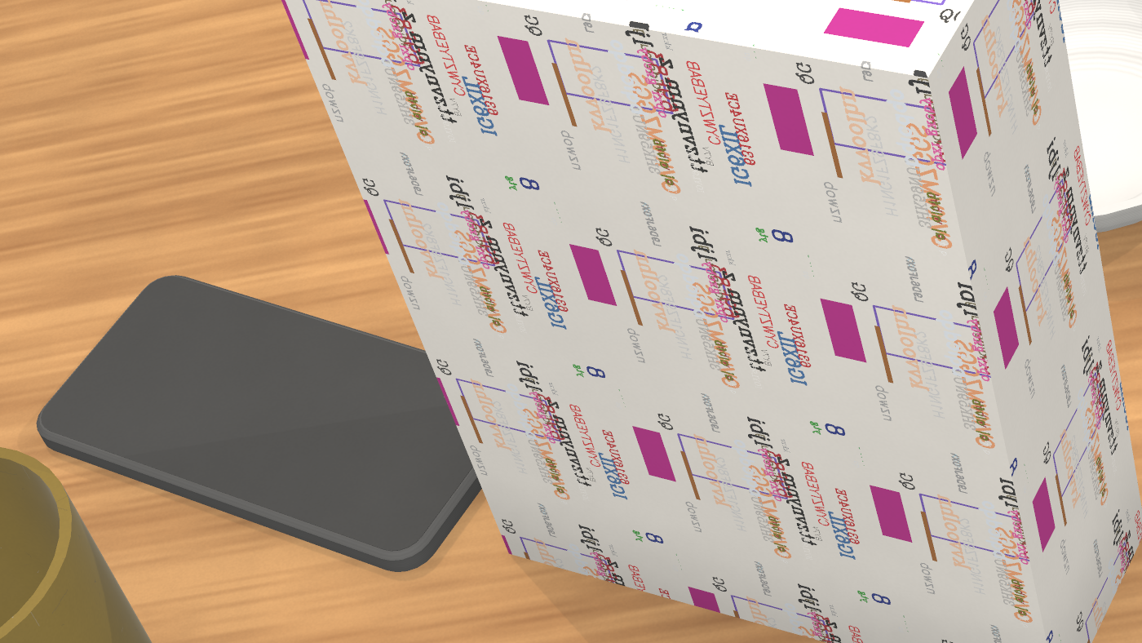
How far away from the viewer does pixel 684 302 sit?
653 millimetres

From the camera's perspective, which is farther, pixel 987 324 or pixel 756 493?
pixel 756 493

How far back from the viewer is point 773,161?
1.970ft

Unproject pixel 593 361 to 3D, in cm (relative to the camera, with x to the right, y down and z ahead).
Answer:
(0.5, 0.9, 68.9)

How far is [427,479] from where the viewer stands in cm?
79.5

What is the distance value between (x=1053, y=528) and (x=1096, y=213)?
13.1 cm

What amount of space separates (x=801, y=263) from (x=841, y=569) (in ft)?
0.365

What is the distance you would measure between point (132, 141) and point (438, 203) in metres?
0.290

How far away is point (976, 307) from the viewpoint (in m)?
0.604

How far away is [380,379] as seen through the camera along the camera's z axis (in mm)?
825

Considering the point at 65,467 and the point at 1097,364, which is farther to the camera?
the point at 65,467

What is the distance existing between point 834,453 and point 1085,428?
0.060 m

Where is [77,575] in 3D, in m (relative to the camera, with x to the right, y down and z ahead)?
(-0.116, 0.060, 0.686)

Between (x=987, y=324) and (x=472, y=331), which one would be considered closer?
(x=987, y=324)

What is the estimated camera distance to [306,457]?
0.811m

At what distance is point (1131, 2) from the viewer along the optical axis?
0.845 metres

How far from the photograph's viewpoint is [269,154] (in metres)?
0.917
